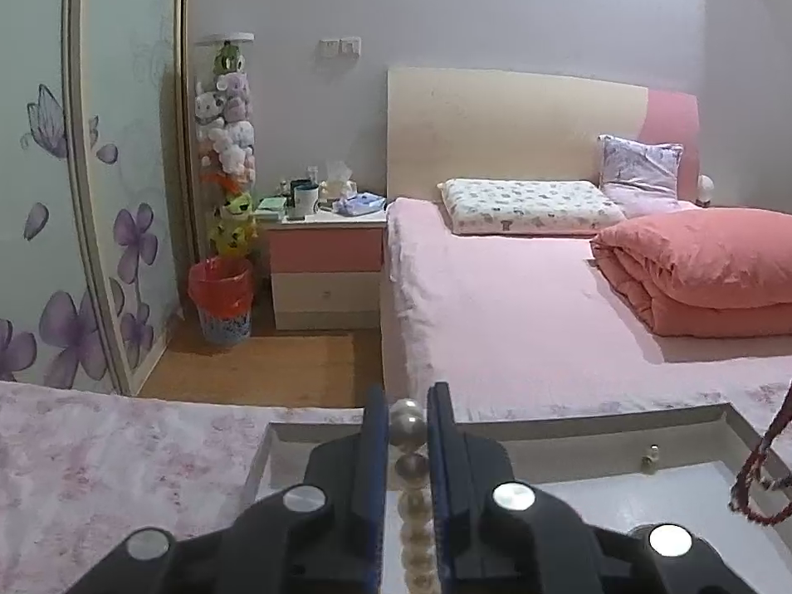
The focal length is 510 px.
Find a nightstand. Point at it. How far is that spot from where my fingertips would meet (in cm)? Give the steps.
Where the fingertips would meet: at (406, 409), depth ~ 13.1 cm
Nightstand: at (328, 256), depth ~ 190.1 cm
Forward = object depth - fingertip depth = 190.1 - 13.1 = 177.0 cm
Right of the fingertips ~ -29.7 cm
Down from the fingertips ~ -10.9 cm
Straight-line distance = sqrt(forward**2 + right**2 + down**2) = sqrt(177.0**2 + (-29.7)**2 + (-10.9)**2) = 179.8 cm
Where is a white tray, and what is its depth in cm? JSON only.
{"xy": [692, 474], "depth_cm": 29.4}
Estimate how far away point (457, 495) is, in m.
0.081
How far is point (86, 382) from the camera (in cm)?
127.7
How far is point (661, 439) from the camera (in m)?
0.315
